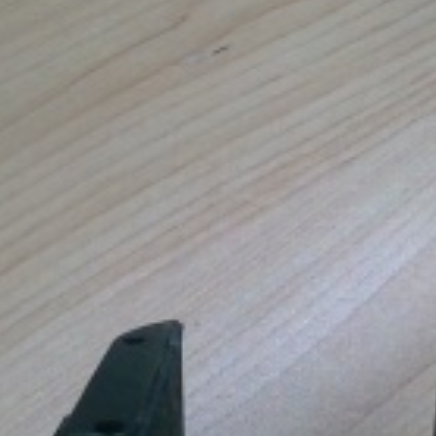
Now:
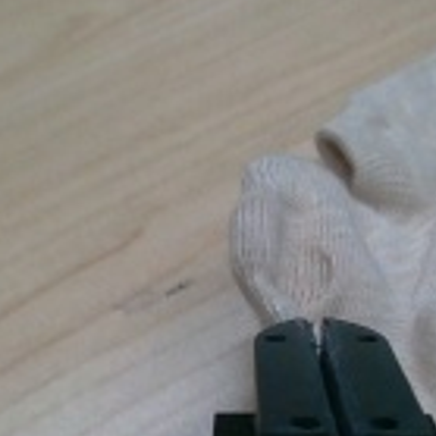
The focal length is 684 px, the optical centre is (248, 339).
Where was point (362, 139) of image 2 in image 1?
out of view
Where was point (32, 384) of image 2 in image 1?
[120, 110]
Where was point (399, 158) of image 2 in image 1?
out of view
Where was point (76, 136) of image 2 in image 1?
out of view
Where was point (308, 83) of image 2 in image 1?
out of view
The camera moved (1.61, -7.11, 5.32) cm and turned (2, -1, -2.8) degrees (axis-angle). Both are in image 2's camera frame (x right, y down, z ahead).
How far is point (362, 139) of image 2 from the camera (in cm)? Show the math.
Same point in image 1: out of view, so can't triangulate
Estimated depth ≈ 15.4 cm
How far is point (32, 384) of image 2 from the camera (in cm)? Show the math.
Same point in image 1: (120, 110)
Lens distortion: small
Corrected for the turn = (120, 110) rotated by (-2, 1, 2.8) degrees = (144, 131)
Parallax in y = 131 − 384 = -253 px
Pixels from centre = 131 − 339 = -208 px
Depth = (focal length × move down − pixels from centre × move ahead) / parallax = (684 × (-7.11) − (-208) × 5.32) / (-253) = (-4863.24 − (-1106.56)) / (-253) = -3756.68 / (-253) = 14.8 cm
